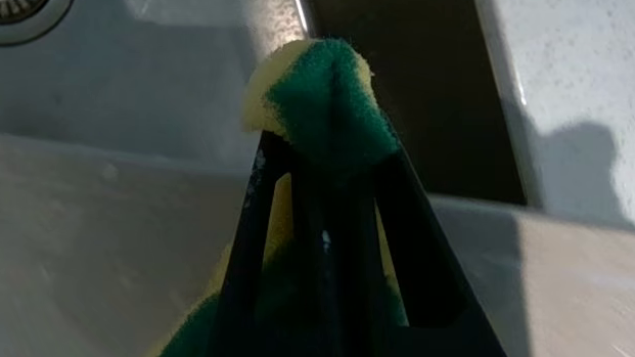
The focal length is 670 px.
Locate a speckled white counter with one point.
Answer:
[584,27]

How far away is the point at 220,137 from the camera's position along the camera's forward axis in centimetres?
55.6

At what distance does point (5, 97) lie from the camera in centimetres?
49.6

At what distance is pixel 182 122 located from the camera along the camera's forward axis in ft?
1.80

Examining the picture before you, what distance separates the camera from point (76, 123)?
0.51 meters
